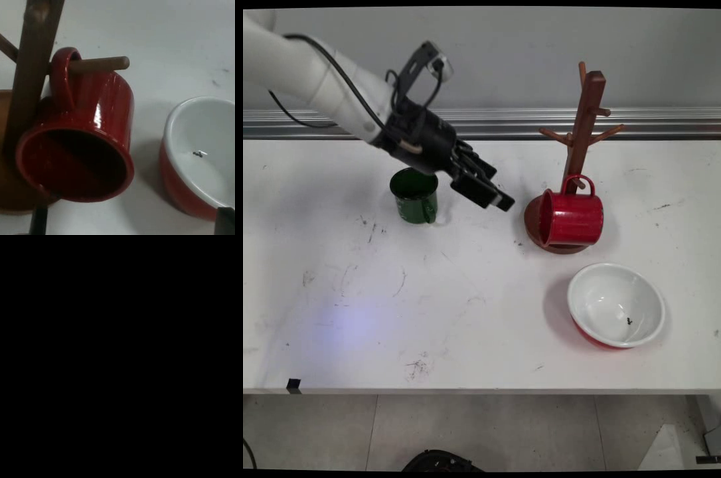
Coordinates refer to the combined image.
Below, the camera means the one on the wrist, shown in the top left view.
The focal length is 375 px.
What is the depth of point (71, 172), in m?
0.357
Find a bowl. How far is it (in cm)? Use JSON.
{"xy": [216, 155], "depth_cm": 45.7}
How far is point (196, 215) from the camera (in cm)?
40.2
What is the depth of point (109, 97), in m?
0.307
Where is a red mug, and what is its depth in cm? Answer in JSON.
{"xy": [82, 142], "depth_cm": 37.6}
